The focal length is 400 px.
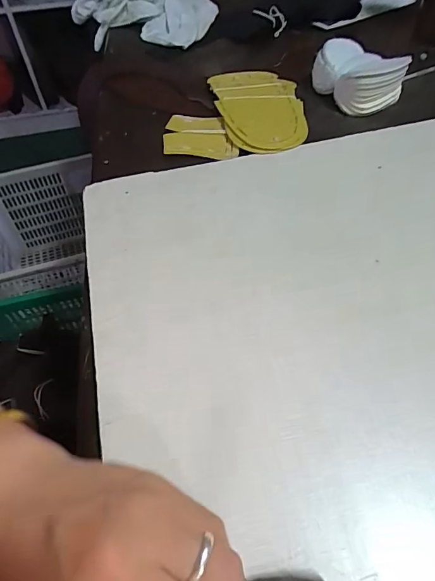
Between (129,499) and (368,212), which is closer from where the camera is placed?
(129,499)

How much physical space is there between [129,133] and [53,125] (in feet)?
5.264

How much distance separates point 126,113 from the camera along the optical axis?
1.677 ft

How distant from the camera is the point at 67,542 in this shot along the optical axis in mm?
158

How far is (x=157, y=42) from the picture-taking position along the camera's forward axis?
2.161 ft

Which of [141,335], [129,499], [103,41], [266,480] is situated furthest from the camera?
[103,41]

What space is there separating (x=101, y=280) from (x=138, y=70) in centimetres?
42.6

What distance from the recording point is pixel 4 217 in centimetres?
129.1

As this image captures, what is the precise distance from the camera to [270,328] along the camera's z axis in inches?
12.04

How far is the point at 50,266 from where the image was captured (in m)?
0.989

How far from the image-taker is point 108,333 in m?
0.299

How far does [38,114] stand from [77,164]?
87.4 centimetres

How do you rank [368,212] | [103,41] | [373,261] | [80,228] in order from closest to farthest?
[373,261]
[368,212]
[103,41]
[80,228]

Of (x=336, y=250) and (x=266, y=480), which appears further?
(x=336, y=250)

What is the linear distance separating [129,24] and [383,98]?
0.479 m

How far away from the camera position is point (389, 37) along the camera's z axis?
67.3cm

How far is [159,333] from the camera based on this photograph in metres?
0.302

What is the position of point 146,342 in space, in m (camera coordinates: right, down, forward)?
(-0.053, 0.039, 0.298)

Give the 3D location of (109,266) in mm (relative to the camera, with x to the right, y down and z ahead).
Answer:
(-92, -21, 343)

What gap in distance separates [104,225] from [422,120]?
0.384m

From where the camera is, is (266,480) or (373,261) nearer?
(266,480)

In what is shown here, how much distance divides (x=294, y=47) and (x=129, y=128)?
291 millimetres

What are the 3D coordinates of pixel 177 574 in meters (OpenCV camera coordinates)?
(-0.016, 0.113, 0.160)
